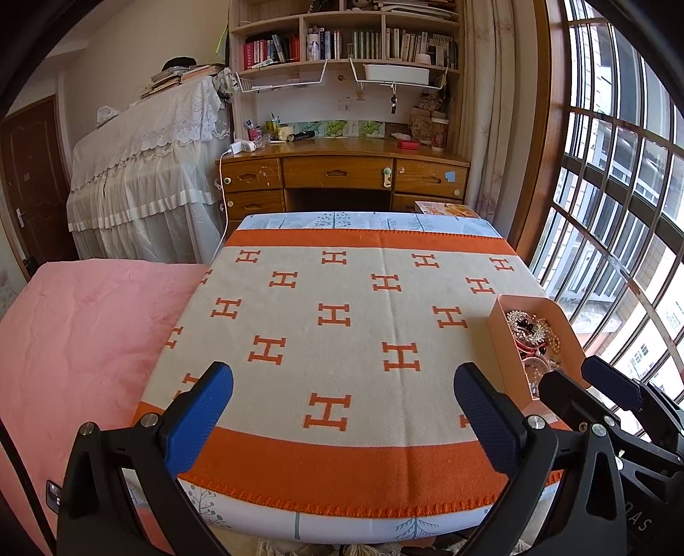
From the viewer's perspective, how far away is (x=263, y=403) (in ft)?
0.892

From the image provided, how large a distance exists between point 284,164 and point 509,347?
3.646 ft

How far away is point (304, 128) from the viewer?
138.9 centimetres

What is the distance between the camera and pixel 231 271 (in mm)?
466

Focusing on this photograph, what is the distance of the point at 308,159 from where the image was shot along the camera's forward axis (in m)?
1.043

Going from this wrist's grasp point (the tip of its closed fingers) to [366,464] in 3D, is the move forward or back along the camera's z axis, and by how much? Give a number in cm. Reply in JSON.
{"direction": "forward", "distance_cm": 8.9}

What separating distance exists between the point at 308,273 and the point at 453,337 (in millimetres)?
262

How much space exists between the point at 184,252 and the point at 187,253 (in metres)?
0.019

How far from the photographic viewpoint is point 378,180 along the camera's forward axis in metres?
1.066

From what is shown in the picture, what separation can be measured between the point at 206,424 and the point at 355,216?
606 millimetres

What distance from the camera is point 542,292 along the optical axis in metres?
0.403

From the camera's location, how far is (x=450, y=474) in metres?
0.200

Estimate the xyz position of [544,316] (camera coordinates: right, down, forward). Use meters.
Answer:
(0.337, 0.044, 0.337)

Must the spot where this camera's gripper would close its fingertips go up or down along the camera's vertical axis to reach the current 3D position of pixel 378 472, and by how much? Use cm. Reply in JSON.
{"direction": "down", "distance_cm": 14.4}

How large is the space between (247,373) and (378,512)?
222mm

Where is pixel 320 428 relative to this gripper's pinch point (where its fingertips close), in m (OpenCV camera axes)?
(-0.021, 0.112, 0.120)

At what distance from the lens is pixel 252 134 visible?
4.199 ft

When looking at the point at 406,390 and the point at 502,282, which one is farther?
the point at 502,282

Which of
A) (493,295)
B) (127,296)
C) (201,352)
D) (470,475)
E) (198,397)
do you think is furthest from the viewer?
(127,296)

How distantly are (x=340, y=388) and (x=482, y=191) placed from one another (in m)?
1.109

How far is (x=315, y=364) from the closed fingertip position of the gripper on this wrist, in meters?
0.195

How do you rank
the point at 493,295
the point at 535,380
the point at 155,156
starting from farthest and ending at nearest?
the point at 155,156 > the point at 493,295 > the point at 535,380

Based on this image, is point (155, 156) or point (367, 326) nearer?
point (367, 326)

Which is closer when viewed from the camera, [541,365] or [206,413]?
[206,413]

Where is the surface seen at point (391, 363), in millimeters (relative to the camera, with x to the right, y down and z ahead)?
(63, 90, 314)

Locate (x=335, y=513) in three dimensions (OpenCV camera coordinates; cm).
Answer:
(-0.5, 20.5, 17.8)

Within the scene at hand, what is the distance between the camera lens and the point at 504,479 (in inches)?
7.17
